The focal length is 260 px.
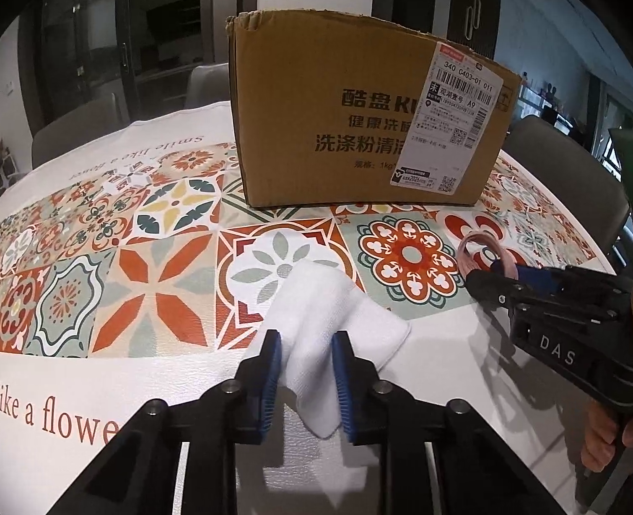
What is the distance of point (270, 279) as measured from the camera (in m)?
0.155

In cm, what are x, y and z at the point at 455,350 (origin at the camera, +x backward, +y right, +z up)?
(-12.7, 8.1, -5.2)

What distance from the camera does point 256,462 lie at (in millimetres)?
83

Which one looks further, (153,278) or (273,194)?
(273,194)

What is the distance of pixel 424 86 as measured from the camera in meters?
0.138

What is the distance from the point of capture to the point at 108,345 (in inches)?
4.37

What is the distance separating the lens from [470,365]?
120 mm

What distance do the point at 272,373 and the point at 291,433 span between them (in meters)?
0.036

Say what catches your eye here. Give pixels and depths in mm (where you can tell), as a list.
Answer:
- pink coiled band (475, 247)
- folded white cloth (330, 320): 128 mm
- shipping label (456, 123): 161 mm
- cardboard box (351, 114): 152 mm
- counter (100, 392): 90 mm

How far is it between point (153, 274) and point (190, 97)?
1.880ft

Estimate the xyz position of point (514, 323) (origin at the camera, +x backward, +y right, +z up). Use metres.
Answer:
(-0.087, 0.089, -0.028)

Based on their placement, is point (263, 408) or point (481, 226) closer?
point (263, 408)

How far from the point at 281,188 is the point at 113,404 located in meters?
0.182

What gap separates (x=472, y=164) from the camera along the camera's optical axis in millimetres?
193

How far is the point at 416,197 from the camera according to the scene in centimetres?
21.5

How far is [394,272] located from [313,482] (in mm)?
132

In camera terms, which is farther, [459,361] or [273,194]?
[273,194]

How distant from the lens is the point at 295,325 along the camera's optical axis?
0.127 metres
